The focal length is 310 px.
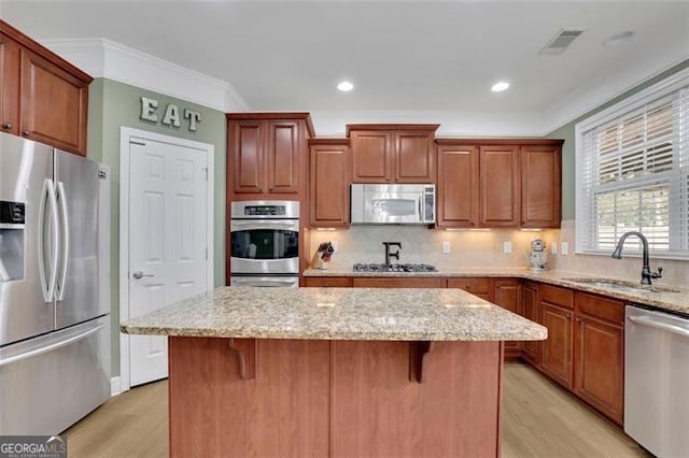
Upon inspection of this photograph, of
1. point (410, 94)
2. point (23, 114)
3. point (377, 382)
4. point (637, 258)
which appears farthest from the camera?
point (410, 94)

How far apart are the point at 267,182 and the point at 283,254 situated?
0.77 metres

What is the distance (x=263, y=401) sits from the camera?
1393 millimetres

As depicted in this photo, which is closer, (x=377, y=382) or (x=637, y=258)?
(x=377, y=382)

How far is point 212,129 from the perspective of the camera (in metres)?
3.11

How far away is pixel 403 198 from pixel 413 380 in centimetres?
238

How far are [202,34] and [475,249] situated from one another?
3.58 meters

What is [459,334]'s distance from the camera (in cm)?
110

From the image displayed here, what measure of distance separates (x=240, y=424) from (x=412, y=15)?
8.66ft

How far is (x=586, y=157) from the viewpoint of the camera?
3252 mm

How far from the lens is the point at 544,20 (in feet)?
7.15

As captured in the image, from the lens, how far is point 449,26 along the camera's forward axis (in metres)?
2.25

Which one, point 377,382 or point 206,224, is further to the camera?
point 206,224

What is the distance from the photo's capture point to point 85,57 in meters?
2.52

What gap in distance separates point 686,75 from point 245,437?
3.64 m

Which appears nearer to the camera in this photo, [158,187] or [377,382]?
[377,382]

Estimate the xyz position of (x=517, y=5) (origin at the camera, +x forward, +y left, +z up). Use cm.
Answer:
(204, -114, 147)

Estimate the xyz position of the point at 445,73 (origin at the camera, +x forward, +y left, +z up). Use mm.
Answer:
(2896, -937, 1448)

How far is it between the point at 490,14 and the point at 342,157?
1.84 m

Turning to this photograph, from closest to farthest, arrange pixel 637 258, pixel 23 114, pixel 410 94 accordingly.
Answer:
pixel 23 114 < pixel 637 258 < pixel 410 94

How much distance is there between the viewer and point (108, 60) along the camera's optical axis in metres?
2.53

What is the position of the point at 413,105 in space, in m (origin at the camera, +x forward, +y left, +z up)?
(3.62, -0.81, 1.43)

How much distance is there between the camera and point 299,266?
3.19 metres
